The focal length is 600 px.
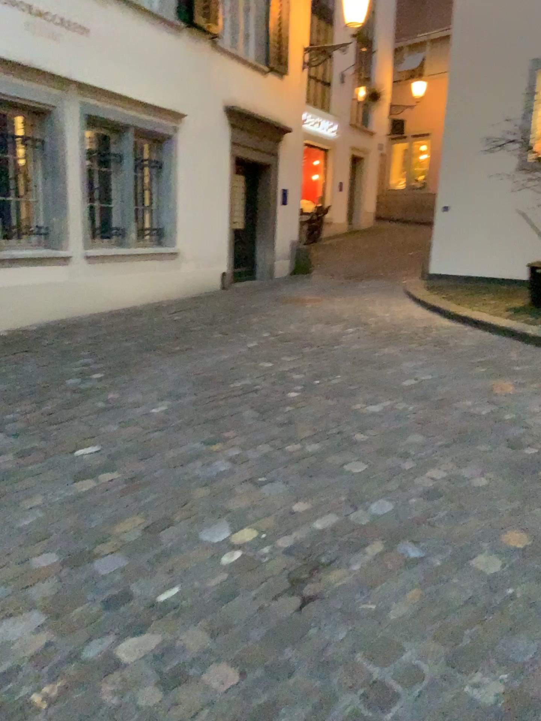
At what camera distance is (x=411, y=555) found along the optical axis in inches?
86.3

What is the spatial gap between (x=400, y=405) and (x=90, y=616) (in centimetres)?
248

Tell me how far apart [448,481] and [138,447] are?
1.55 meters

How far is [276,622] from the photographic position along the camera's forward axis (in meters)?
1.82

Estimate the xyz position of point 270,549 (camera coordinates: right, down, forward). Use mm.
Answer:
(4, 730, 2213)

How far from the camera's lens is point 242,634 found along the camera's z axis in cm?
177

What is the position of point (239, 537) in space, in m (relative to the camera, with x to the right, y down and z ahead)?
(-0.11, 0.71, 2.28)

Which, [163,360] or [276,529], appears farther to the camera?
[163,360]

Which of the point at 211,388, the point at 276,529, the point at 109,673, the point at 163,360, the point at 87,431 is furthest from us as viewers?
the point at 163,360

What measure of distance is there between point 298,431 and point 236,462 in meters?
0.54

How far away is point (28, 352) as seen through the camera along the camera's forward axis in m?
4.95

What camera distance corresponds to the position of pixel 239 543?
7.36 ft

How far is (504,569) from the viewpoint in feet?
6.96

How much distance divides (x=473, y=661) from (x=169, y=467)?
1.61m

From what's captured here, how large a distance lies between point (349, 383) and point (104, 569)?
8.41 feet

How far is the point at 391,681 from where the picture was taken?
1.60 meters

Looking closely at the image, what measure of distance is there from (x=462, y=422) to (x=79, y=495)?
2.22 m

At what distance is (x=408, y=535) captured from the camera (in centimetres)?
232

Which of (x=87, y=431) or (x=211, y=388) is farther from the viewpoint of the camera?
(x=211, y=388)

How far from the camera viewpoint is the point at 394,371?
462 centimetres

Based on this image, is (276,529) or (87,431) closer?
(276,529)

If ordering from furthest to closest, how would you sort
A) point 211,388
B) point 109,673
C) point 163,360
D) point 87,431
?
point 163,360 > point 211,388 > point 87,431 > point 109,673

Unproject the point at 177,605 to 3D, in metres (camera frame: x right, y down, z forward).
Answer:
(-0.29, 0.80, 1.88)
